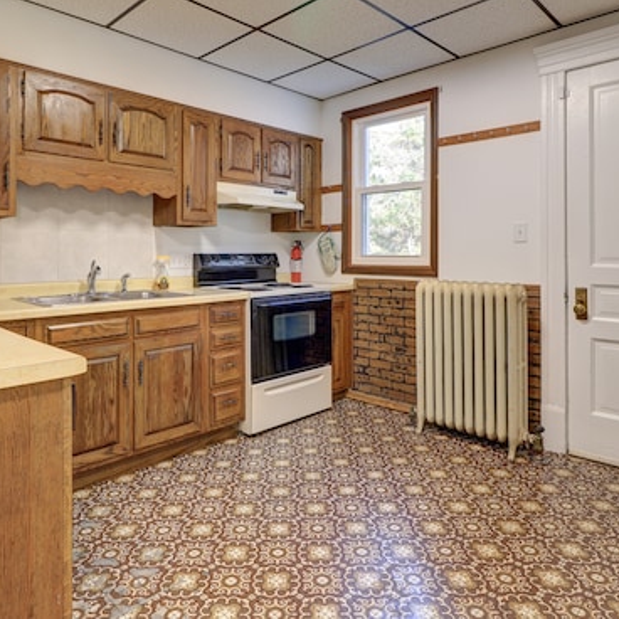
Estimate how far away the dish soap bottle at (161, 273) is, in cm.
327.7
